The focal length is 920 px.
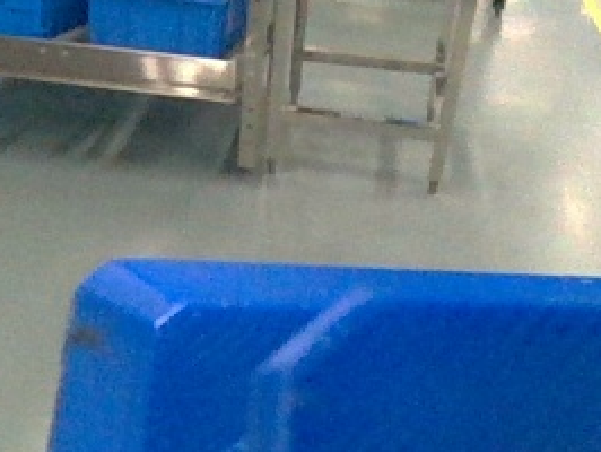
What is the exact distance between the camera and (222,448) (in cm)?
7.1

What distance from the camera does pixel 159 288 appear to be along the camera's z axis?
0.255 ft

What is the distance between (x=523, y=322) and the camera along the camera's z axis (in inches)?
2.57

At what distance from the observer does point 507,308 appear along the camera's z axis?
6.6 cm

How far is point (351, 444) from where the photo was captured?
0.197 feet

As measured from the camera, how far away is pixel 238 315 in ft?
0.25

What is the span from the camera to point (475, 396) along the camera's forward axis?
2.51 inches

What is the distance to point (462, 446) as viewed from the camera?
0.208 feet
